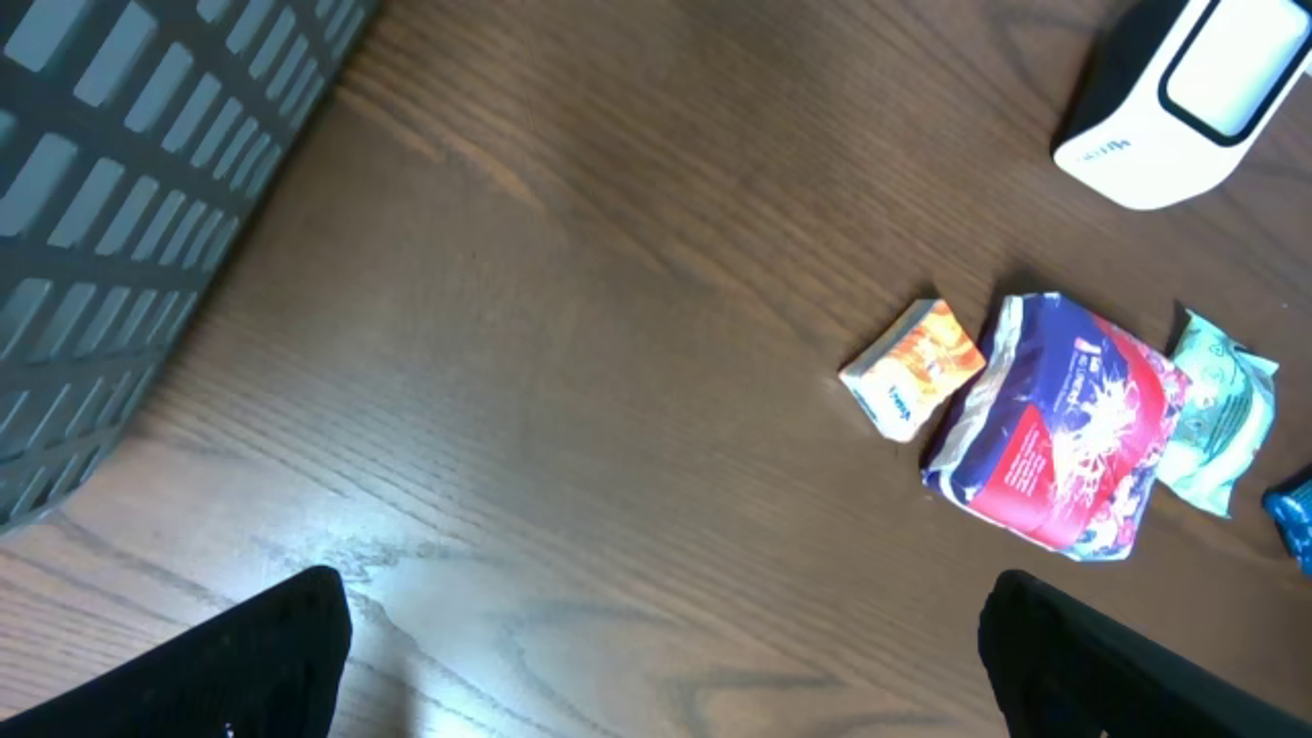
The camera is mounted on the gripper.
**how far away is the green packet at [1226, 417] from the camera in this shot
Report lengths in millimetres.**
It's 427 mm away.

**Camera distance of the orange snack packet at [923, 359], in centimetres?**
The camera is 38.3 cm from the orange snack packet at [923, 359].

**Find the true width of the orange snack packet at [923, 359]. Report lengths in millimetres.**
About 50 mm.

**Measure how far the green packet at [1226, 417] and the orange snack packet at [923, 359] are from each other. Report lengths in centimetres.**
That's roughly 22.3 cm.

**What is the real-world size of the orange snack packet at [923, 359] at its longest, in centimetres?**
It's about 7.3 cm long.

